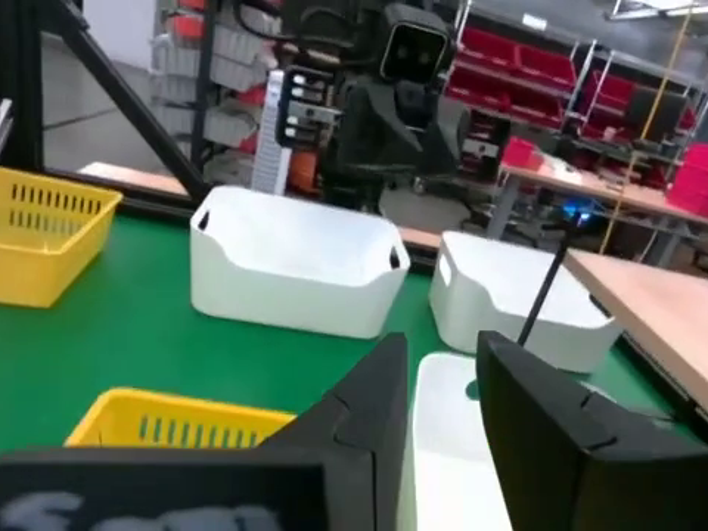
Input: Tell me which of point [111, 68] and point [198, 421] is more distant from the lens.
a: point [111, 68] b: point [198, 421]
Output: a
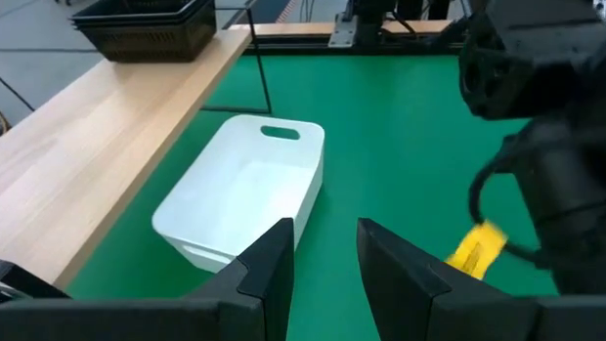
Input: Tell me which of point [411, 301] and point [403, 91] is more distant from the lens.
a: point [411, 301] b: point [403, 91]
Output: b
